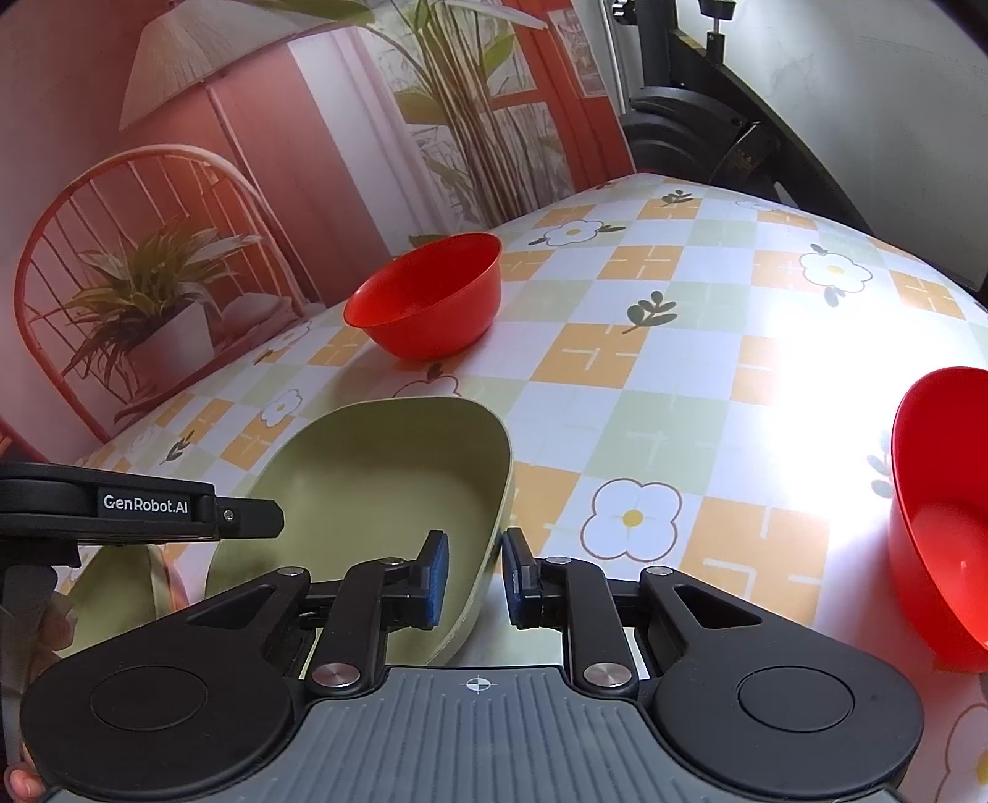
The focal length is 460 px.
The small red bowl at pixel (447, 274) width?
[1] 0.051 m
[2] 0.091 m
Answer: 2
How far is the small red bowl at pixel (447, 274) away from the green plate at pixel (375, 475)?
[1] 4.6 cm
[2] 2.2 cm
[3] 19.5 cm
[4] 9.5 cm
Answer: 3
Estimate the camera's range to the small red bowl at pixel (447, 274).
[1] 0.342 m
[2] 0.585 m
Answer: 1
